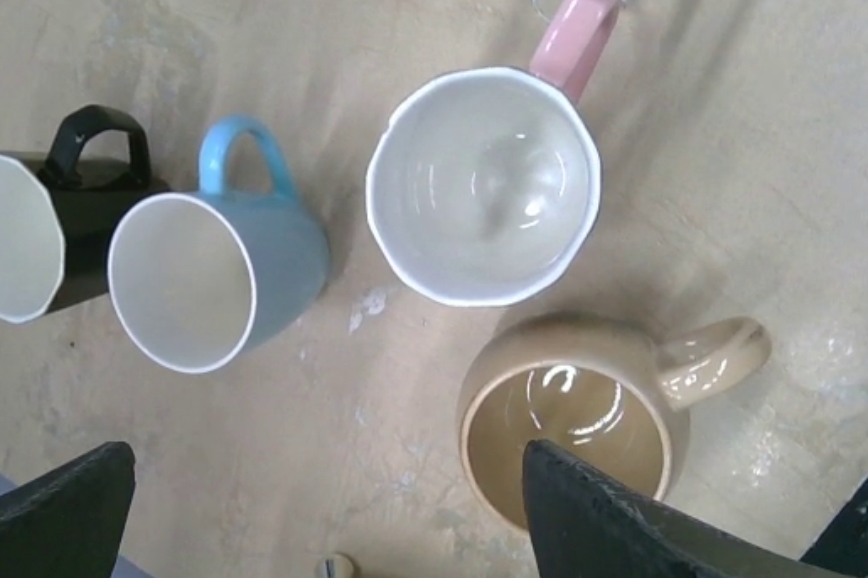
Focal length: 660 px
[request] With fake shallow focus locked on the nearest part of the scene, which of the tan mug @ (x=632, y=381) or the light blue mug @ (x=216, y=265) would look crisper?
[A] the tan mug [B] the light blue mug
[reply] A
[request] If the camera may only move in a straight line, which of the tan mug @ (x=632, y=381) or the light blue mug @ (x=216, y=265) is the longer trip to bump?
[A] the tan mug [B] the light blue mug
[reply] B
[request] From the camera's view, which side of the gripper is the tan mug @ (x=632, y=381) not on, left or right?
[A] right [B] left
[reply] B
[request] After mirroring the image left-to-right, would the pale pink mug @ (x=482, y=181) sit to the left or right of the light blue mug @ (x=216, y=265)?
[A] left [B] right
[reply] A
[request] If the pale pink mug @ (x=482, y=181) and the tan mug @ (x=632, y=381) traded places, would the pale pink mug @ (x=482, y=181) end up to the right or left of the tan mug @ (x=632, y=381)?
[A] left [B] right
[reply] B
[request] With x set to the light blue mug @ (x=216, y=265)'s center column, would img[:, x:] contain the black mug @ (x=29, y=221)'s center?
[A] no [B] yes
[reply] A
